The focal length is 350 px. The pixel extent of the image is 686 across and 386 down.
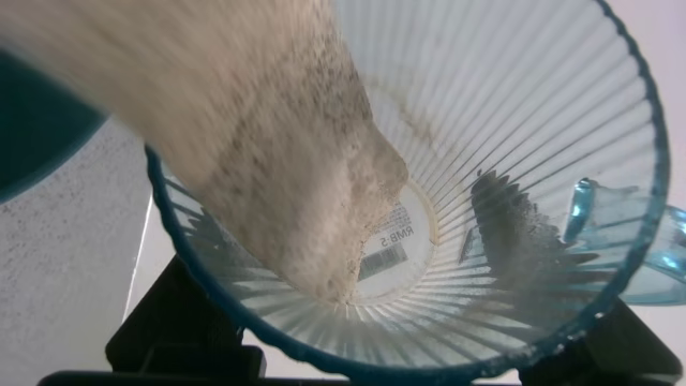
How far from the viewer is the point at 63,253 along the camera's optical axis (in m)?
0.336

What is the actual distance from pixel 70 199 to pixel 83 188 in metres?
0.016

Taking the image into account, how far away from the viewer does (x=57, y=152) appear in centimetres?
11.4

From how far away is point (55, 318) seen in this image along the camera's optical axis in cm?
39.3

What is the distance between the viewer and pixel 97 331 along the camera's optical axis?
580 millimetres

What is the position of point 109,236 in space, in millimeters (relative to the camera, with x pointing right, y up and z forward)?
(-285, -49, 427)

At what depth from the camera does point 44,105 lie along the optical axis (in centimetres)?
11.5

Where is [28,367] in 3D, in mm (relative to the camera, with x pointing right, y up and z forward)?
(-352, -192, 389)

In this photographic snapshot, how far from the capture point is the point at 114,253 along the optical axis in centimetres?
47.0

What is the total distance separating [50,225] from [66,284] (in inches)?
4.95

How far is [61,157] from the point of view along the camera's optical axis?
115 millimetres

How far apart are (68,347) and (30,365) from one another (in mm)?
95

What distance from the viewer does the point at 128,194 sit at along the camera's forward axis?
41.5 centimetres

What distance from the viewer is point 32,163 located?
0.109 meters

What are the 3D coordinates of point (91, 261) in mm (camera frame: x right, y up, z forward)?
(-297, -77, 411)

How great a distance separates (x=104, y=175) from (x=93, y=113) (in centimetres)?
25.2

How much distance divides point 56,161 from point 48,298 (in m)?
0.332
